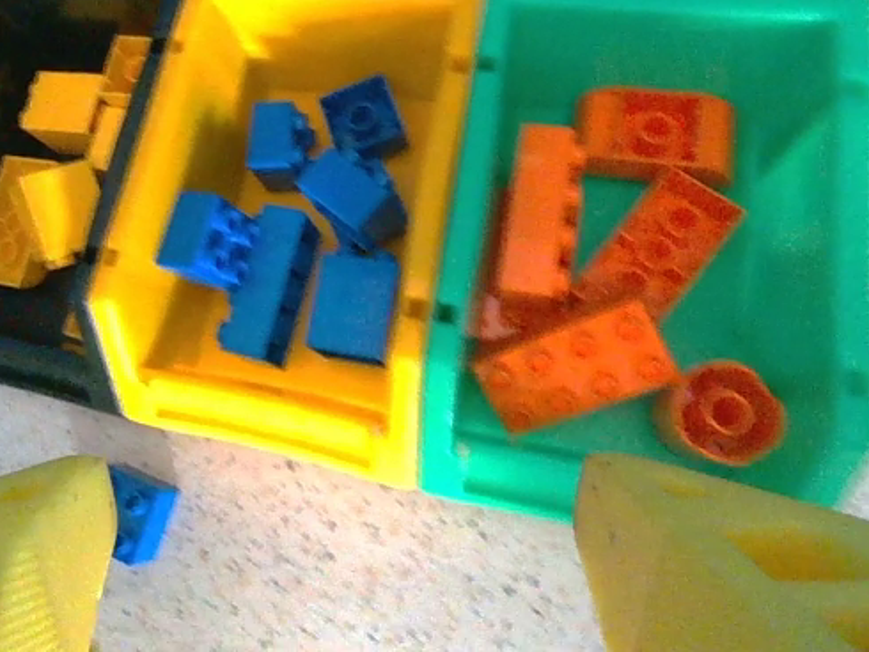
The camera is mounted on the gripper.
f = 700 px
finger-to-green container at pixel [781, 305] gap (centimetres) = 20
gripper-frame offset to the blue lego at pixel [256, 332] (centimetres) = left by 3, down by 8, forward by 16
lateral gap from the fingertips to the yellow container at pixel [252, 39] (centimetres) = left by 4
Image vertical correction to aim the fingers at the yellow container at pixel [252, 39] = up
